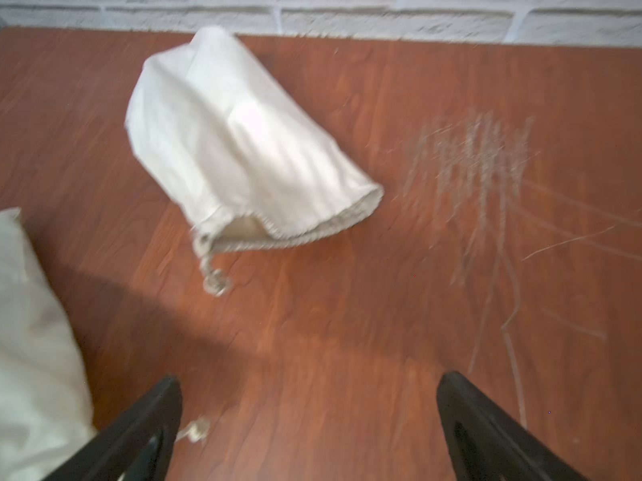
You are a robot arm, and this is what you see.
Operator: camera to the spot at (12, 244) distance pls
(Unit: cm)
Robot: 24.3 cm
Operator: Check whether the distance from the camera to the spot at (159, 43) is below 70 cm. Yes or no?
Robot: yes
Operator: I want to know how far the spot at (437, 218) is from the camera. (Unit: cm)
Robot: 25.4 cm
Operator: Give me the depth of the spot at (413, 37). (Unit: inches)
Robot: 14.2 in
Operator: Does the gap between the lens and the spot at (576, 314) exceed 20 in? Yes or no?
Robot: no
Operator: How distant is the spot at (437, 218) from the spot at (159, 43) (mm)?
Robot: 491 mm
